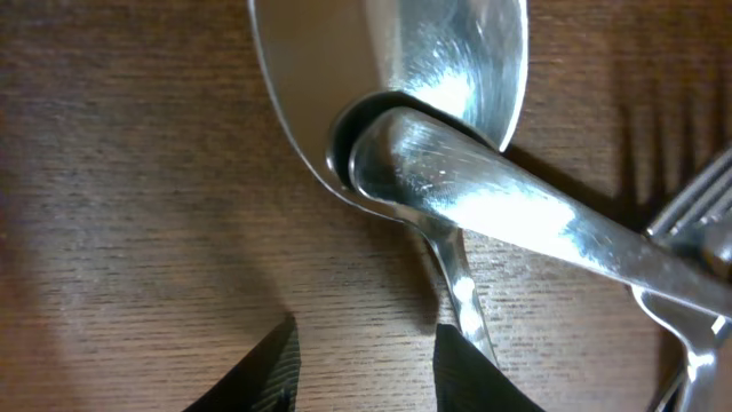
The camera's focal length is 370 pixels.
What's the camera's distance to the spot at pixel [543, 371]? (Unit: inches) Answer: ~4.4 in
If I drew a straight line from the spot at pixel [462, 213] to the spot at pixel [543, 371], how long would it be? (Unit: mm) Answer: ~71 mm
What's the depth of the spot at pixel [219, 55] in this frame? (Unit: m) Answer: ~0.066 m
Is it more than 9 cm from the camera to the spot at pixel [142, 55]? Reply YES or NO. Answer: NO
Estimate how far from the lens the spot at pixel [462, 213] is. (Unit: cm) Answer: ~7.5 cm
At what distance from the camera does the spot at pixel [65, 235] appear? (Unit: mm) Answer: ~79 mm
